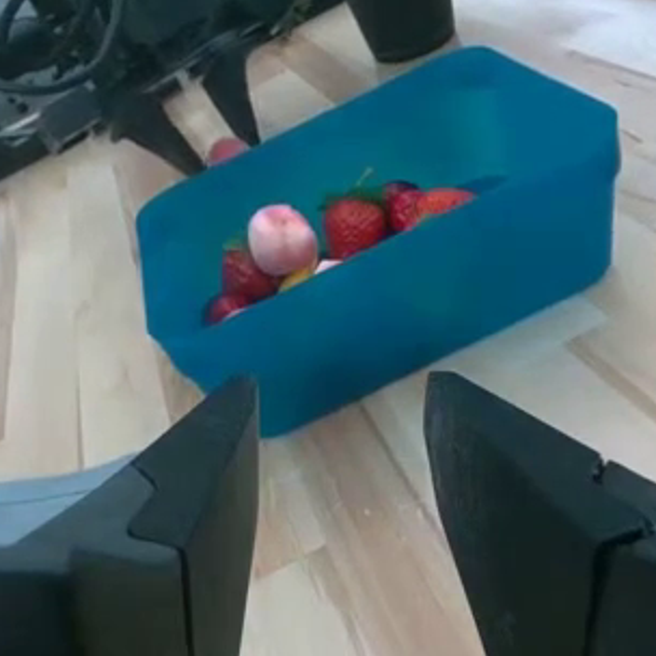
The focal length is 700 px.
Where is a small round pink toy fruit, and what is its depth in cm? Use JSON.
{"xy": [281, 231], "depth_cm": 31.6}
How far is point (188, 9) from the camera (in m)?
0.390
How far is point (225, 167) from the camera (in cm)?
34.4
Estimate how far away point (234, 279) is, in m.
0.342
